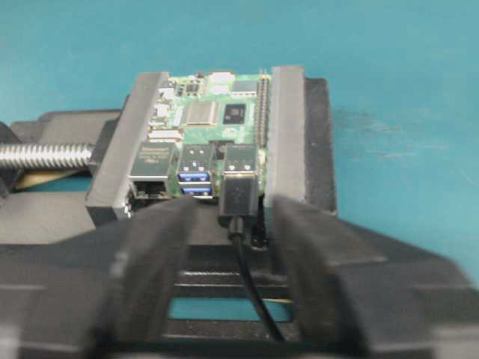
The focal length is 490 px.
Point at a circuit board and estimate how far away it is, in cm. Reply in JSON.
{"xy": [178, 158], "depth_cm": 20.4}
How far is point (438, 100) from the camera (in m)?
0.31
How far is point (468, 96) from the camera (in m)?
0.31
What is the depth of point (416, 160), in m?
0.28
